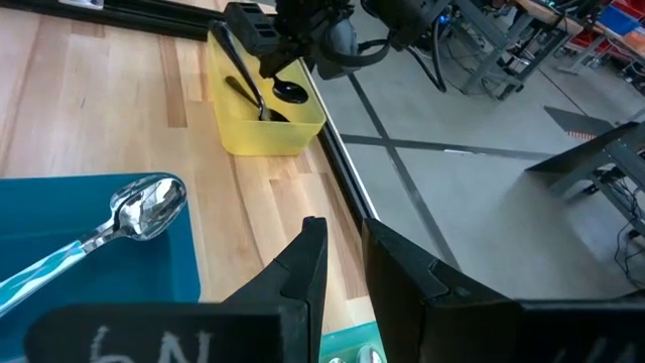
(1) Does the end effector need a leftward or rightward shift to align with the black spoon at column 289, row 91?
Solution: left
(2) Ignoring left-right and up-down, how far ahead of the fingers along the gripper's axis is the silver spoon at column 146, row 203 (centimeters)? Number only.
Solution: 14.0
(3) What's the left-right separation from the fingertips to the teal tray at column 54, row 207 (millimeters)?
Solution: 223 to the left
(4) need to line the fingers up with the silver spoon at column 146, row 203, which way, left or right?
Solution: left
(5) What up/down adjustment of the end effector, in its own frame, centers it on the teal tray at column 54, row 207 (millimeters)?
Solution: 56 down
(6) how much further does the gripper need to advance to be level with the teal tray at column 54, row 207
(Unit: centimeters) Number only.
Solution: 13.9
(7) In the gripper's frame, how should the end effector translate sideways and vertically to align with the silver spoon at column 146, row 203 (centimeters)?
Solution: 14.8 to the left and 5.2 down
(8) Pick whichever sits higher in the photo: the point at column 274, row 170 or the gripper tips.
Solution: the point at column 274, row 170
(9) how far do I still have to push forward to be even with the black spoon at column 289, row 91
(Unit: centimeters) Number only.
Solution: 35.6
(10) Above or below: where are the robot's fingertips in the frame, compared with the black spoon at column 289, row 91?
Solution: below
